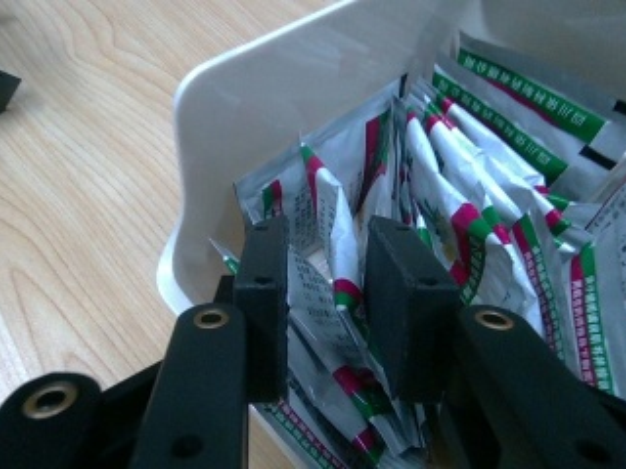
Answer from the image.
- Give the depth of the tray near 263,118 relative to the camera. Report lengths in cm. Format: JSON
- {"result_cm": 12.0}
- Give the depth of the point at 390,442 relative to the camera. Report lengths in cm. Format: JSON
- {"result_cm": 9.3}
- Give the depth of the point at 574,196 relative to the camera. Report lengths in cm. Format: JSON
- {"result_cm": 14.5}
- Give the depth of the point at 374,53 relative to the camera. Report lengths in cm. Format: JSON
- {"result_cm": 13.9}
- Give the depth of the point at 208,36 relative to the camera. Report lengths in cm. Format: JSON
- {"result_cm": 28.8}
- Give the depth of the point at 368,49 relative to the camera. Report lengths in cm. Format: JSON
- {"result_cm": 13.5}
